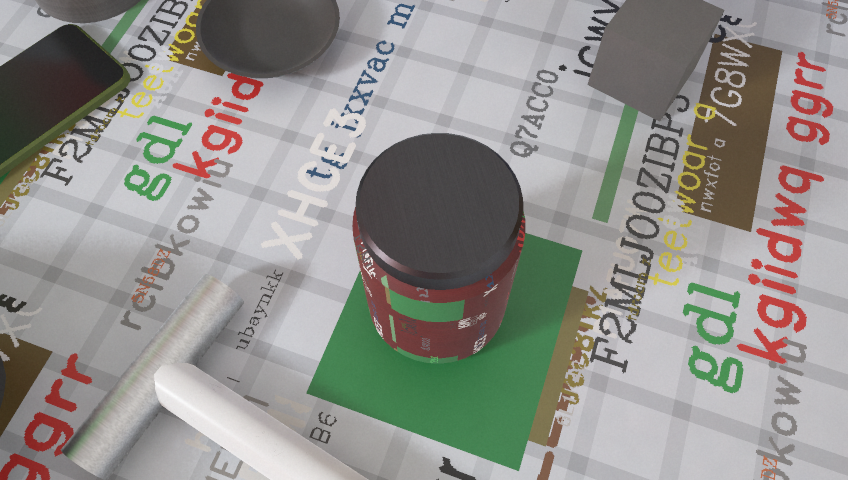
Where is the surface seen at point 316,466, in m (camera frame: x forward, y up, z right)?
(0.333, -0.108, -0.051)

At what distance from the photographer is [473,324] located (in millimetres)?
330

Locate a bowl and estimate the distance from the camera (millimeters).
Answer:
[266,34], 481 millimeters

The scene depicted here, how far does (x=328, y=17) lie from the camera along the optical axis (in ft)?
1.562

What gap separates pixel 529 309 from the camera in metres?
0.394

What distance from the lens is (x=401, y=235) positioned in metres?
0.287

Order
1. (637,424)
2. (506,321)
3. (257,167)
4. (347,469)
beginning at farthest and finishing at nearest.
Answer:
1. (257,167)
2. (506,321)
3. (637,424)
4. (347,469)

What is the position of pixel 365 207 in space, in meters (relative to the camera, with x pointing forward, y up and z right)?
(0.293, 0.014, -0.024)

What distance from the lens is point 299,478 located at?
1.088 ft

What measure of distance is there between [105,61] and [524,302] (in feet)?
1.043

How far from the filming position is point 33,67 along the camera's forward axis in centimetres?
46.4

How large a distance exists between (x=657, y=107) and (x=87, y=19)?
392 millimetres

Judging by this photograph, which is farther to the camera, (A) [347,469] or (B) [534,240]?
(B) [534,240]

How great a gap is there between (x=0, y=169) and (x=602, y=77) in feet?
1.250

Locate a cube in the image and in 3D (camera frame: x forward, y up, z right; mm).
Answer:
(652,51), at (410, 110, 134)

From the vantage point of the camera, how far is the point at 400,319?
0.325m

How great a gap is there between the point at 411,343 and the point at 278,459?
0.084 m

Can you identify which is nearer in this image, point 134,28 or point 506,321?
point 506,321

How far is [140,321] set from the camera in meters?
0.393
